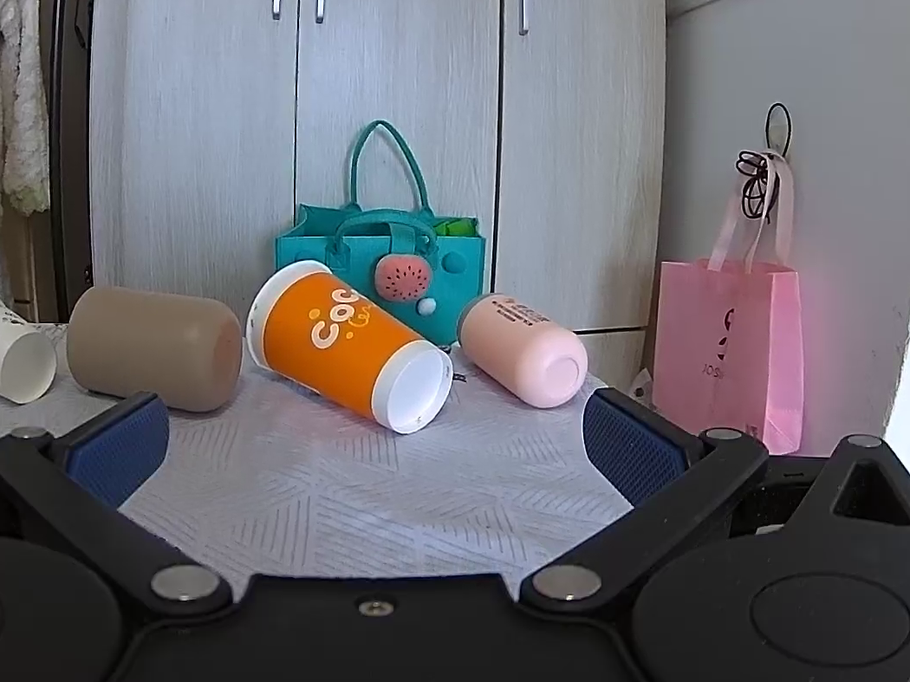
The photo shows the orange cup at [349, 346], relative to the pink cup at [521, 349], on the left.
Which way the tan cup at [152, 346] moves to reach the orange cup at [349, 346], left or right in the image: right.
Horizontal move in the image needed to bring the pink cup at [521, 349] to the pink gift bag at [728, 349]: right.
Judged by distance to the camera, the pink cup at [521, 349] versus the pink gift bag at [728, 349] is closer.
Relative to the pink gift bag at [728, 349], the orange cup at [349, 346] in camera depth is closer.
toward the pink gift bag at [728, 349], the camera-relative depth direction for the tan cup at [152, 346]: farther
